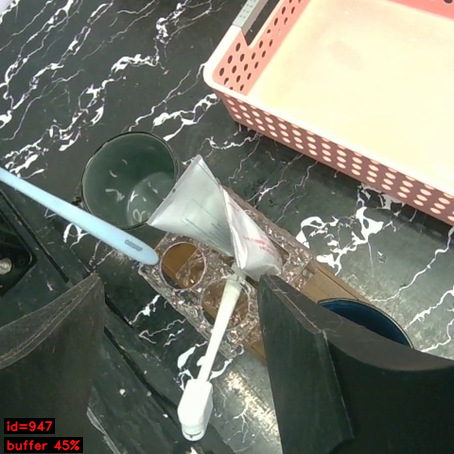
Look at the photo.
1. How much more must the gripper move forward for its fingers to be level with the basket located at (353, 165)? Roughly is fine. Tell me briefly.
The basket located at (353, 165): 0.20 m.
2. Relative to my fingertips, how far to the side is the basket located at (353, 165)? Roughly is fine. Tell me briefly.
Estimate: 0.16 m to the right.
